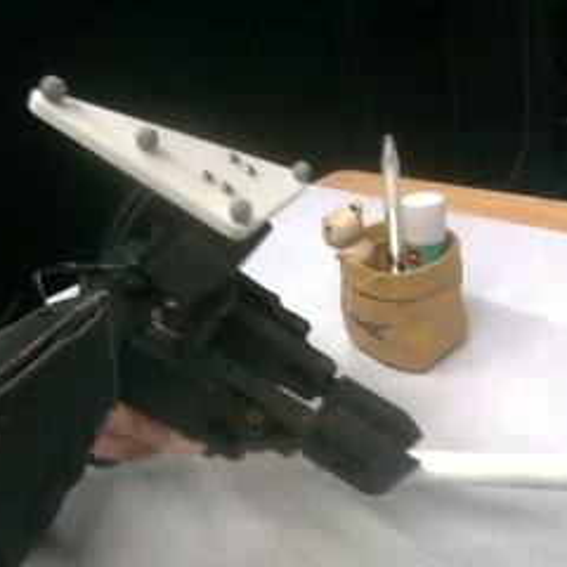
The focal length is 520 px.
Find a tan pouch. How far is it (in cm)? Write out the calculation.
Pixel: (405, 308)
Opposite edges: (341, 296), (461, 296)
Span in the image = 461 − 341 = 120 px
Physical span ≈ 7.6 cm
Depth = focal length × physical span / span in the image = 520 × 7.6 / 120 = 32.9 cm
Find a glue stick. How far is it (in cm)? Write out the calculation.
Pixel: (424, 213)
Opposite edges: (424, 192), (424, 265)
Span in the image = 265 − 192 = 73 px
Physical span ≈ 4.4 cm
Depth = focal length × physical span / span in the image = 520 × 4.4 / 73 = 31.3 cm
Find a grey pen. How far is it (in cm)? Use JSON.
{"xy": [390, 159], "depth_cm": 35.1}
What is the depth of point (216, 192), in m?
0.15
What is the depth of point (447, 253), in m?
0.30
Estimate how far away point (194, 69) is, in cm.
117.1
